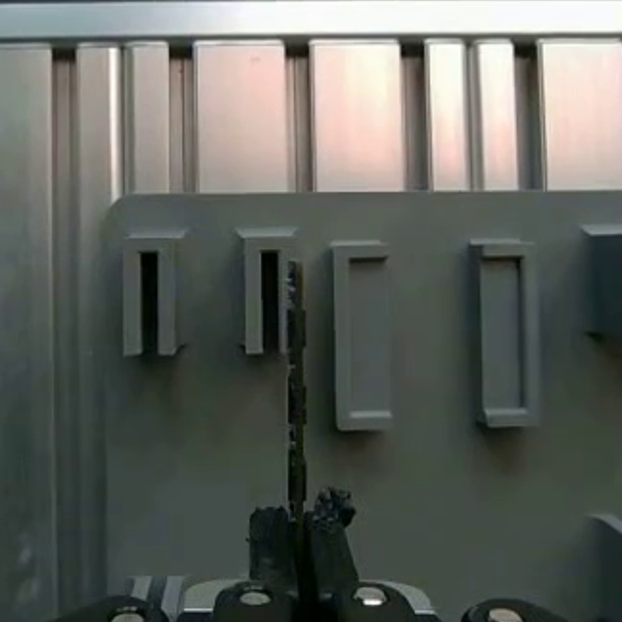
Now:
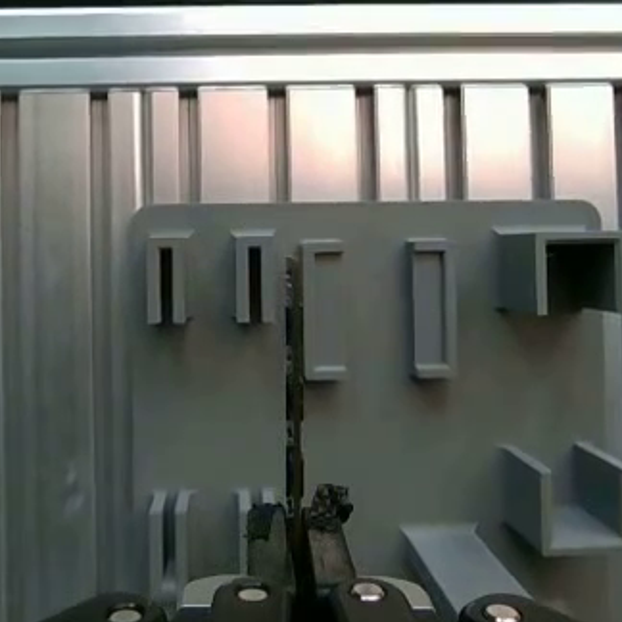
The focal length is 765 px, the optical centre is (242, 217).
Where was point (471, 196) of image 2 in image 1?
[551, 186]
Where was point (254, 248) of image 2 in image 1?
[268, 253]
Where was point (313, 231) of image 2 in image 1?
[347, 230]
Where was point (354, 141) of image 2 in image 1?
[398, 113]
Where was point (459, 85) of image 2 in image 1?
[535, 40]
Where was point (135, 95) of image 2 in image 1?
[112, 51]
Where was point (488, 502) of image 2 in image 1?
[578, 590]
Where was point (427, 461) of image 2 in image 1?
[496, 536]
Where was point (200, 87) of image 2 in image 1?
[197, 42]
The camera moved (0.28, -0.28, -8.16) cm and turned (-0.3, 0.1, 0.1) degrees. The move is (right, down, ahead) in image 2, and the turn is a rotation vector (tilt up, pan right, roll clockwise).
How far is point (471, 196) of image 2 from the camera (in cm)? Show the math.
In image 1: (551, 186)
Lens distortion: small
Without the rotation = (551, 186) rotated by (0.3, -0.1, -0.1) degrees = (549, 181)
Shift in x = 549 − 471 = 78 px
Pixels from centre = 549 − 242 = 307 px
Depth = (focal length × move right − pixels from centre × move ahead) ÷ shift = (765 × 0.28 − 307 × (-8.16)) ÷ 78 = (214.2 − (-2505.12)) ÷ 78 = 2719.32 ÷ 78 = 34.9 cm
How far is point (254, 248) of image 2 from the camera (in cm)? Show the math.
In image 1: (268, 253)
Lens distortion: small
Without the rotation = (268, 253) rotated by (0.3, -0.1, -0.1) degrees = (267, 249)
Shift in x = 267 − 254 = 13 px
Pixels from centre = 267 − 242 = 25 px
Depth = (focal length × move right − pixels from centre × move ahead) ÷ shift = (765 × 0.28 − 25 × (-8.16)) ÷ 13 = (214.2 − (-204)) ÷ 13 = 418.2 ÷ 13 = 32.2 cm
